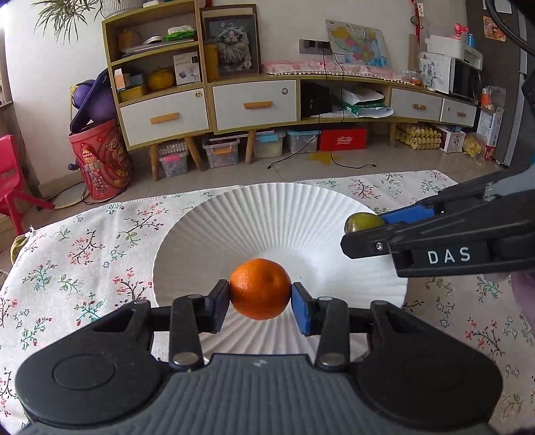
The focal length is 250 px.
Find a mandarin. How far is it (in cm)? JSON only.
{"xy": [260, 284], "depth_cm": 14.4}
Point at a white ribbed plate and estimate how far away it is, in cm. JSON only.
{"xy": [290, 224], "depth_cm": 26.4}
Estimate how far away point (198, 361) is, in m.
0.060
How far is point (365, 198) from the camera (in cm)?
34.0
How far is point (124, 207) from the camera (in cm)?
31.8
